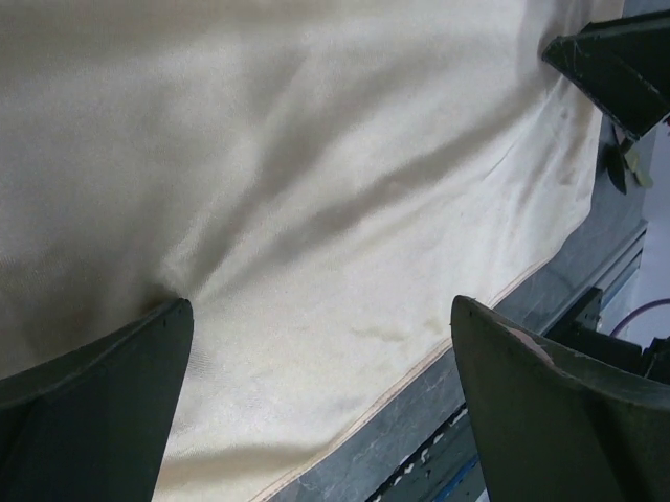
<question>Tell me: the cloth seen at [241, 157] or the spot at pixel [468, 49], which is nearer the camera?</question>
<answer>The cloth seen at [241, 157].</answer>
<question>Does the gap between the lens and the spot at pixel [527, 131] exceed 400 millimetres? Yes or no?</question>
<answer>No.</answer>
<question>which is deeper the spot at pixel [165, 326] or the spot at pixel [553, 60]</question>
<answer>The spot at pixel [553, 60].</answer>
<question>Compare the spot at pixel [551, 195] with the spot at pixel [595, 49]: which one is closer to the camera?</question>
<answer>The spot at pixel [595, 49].</answer>
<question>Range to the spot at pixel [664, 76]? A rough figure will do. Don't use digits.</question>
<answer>Two hundred forty-six millimetres.</answer>
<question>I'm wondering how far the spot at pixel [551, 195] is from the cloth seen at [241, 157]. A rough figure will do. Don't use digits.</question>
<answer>Two hundred eighty-eight millimetres.</answer>
